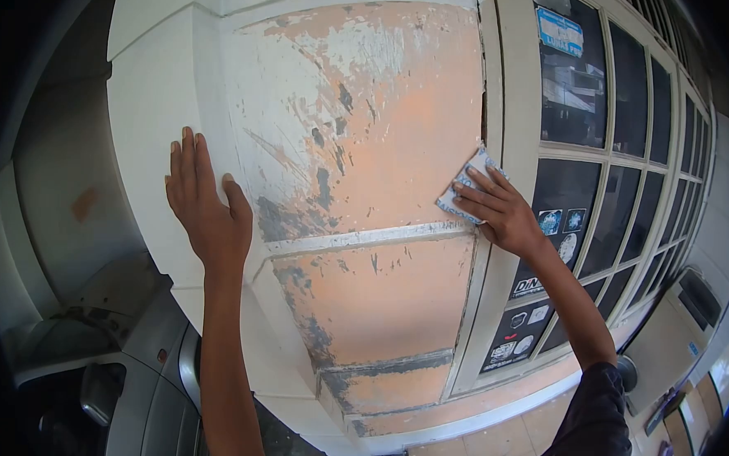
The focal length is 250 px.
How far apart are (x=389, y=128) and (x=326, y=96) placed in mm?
84

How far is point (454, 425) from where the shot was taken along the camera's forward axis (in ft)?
2.845

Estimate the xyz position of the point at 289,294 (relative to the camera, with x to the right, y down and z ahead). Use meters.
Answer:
(-0.123, 0.107, 0.393)

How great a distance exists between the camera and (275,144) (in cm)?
28.5

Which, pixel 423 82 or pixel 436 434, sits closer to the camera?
pixel 423 82

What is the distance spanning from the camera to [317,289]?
15.39 inches

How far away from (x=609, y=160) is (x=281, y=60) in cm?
60.4

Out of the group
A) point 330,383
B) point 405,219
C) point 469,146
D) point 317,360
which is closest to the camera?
point 469,146

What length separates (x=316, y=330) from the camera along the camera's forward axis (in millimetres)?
439

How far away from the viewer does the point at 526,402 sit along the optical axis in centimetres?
88.6

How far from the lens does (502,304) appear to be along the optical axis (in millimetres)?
471

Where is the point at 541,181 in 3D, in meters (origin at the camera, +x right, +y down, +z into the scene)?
(1.779, -0.500, 2.068)

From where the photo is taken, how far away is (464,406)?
73.8cm

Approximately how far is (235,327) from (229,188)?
14.9cm

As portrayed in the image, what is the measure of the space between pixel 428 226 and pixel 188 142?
331mm

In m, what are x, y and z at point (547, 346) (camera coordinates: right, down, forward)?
(0.615, 0.392, 0.616)

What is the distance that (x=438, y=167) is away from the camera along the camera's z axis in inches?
12.28

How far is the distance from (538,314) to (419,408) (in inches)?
19.52

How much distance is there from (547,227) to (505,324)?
0.907 ft

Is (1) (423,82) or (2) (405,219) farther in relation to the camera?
(2) (405,219)

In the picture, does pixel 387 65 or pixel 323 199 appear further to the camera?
pixel 323 199

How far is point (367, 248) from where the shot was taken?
364 mm

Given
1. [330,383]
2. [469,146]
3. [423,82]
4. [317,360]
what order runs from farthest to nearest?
[330,383]
[317,360]
[469,146]
[423,82]
